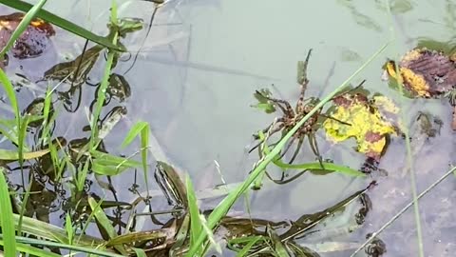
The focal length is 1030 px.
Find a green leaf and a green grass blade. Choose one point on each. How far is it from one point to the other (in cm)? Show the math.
Green leaf: at (68, 227), depth ≈ 56.0 cm
Green grass blade: at (193, 211), depth ≈ 51.9 cm
Difference in the image plane ≈ 7.0 cm
Depth difference = 56.0 - 51.9 = 4.1 cm
Straight-line distance = √(difference in the image plane² + depth difference²) = √(7.0² + 4.1²) = 8.1 cm
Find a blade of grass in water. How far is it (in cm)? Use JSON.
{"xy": [312, 165], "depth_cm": 60.4}
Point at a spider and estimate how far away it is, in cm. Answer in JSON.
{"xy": [295, 116], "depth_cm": 61.4}
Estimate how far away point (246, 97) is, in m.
0.62
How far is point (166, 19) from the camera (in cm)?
63.2
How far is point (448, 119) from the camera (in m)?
0.62
